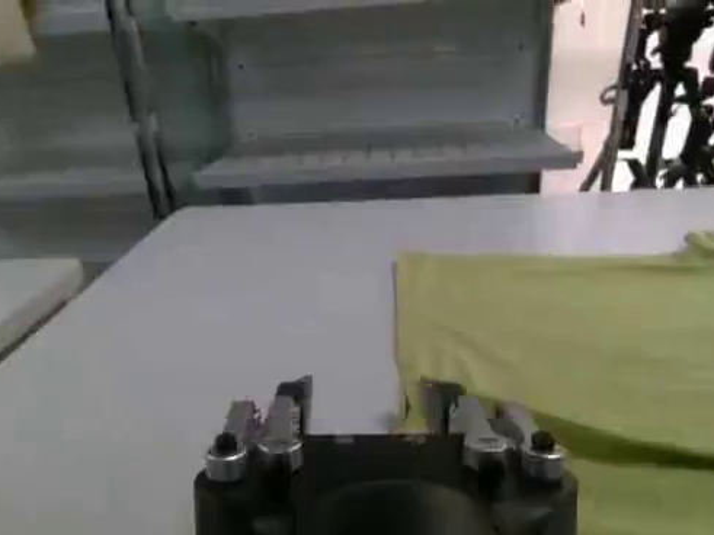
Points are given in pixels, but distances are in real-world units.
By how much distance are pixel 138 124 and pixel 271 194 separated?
538mm

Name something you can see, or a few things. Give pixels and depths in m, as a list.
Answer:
- clothes (601, 335): 0.352 m

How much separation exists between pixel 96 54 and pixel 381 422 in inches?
58.78

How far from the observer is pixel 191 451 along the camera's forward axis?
0.27 m

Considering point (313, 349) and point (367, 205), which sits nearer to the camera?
point (313, 349)

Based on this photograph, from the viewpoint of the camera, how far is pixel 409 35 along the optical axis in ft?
4.34

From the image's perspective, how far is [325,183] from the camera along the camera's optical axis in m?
1.44

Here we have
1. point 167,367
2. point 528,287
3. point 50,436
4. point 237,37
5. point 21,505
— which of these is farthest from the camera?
point 237,37

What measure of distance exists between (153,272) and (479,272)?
0.33 m

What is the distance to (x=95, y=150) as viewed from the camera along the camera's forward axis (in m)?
1.43

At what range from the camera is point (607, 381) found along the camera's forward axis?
305 millimetres

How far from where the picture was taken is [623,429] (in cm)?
26.7

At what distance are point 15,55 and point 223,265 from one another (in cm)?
93.0

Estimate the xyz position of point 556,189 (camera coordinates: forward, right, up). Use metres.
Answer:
(1.495, 0.611, 0.239)

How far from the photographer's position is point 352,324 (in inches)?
15.08

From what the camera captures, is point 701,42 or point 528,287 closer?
point 528,287

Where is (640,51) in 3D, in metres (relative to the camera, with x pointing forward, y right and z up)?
(1.230, 0.713, 0.543)

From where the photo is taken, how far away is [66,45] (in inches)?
53.18
